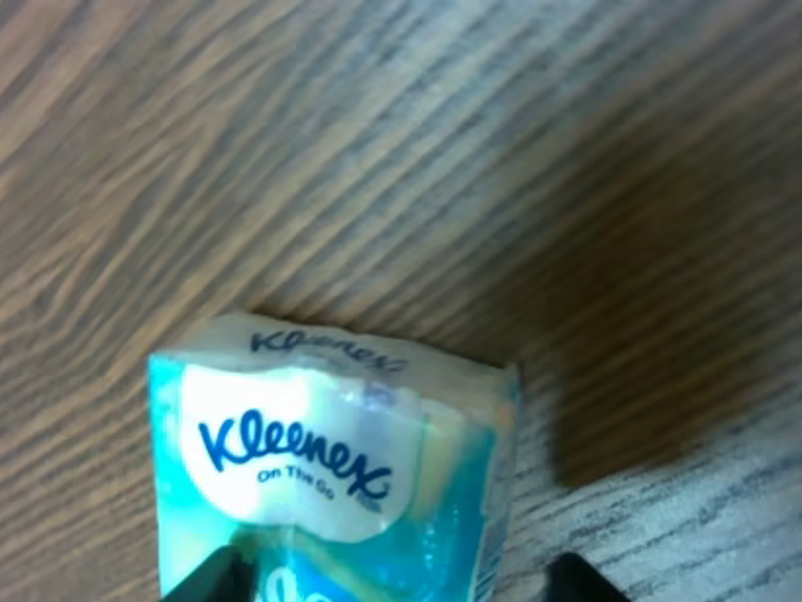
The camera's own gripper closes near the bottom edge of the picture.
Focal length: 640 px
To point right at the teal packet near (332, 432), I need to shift 0.4 in to the left and 1.0 in up.
